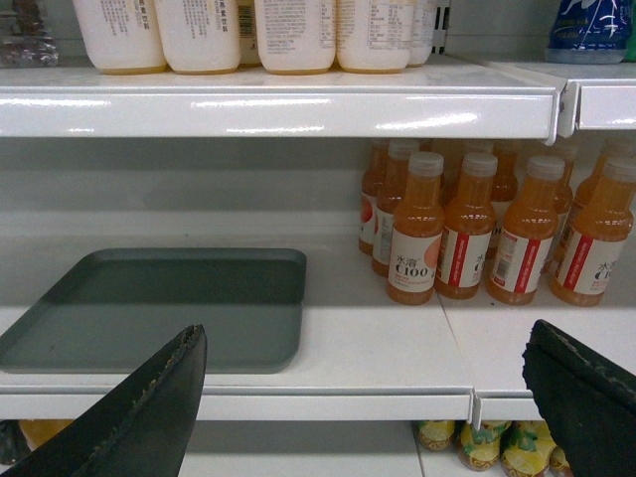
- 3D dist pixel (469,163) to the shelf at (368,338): 9.6 in
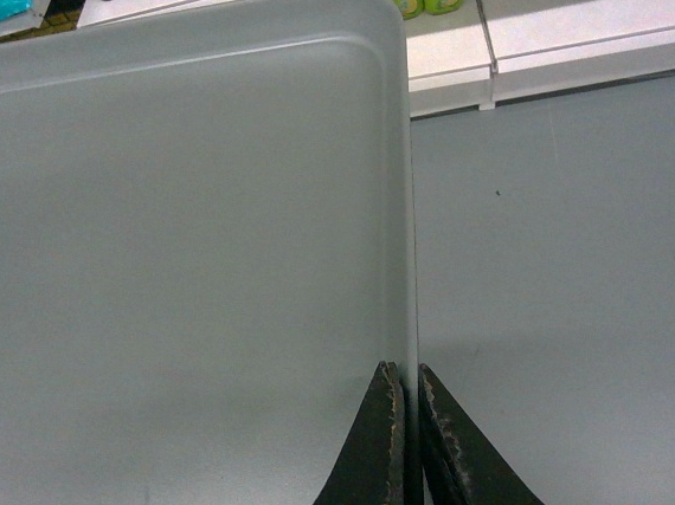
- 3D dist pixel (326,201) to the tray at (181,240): 1.7 in
